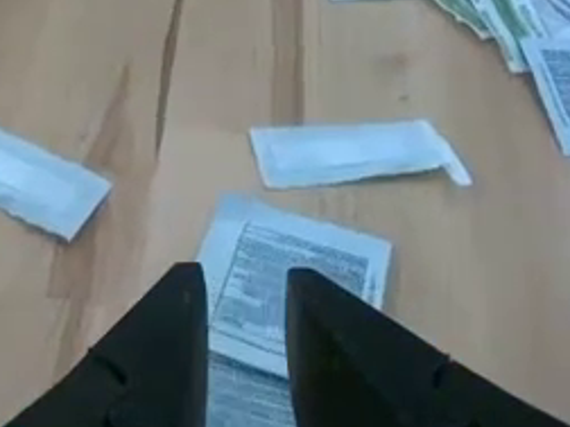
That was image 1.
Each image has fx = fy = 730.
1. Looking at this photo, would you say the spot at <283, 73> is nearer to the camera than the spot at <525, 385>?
no
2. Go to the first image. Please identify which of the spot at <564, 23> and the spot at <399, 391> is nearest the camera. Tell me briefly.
It's the spot at <399, 391>.
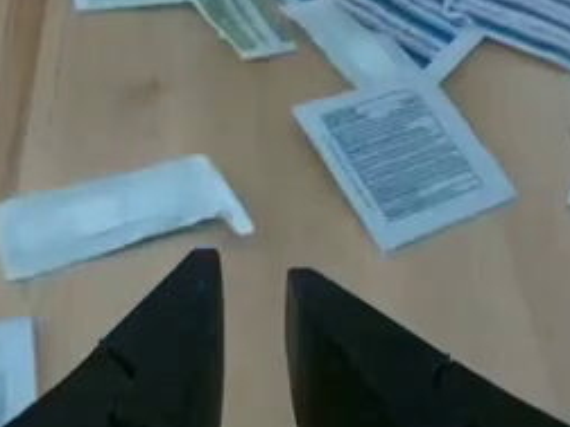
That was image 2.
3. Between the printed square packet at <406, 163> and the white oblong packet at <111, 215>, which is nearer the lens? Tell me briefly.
The white oblong packet is closer to the camera.
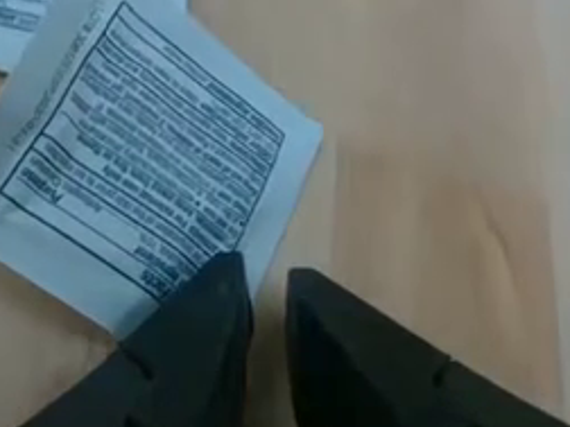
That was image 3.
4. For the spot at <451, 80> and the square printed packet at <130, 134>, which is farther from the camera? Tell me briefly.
It would be the spot at <451, 80>.
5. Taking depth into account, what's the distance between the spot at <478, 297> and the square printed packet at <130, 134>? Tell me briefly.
My estimate is 61mm.
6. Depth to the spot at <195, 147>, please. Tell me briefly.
Somewhere near 107mm.
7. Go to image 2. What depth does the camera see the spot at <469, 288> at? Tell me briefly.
Around 196mm.
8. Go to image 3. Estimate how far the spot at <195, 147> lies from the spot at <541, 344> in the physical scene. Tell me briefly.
Around 64mm.
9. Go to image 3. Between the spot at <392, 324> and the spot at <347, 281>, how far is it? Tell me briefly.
Looks like 28mm.
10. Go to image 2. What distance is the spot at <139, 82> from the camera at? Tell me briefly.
210mm or so.
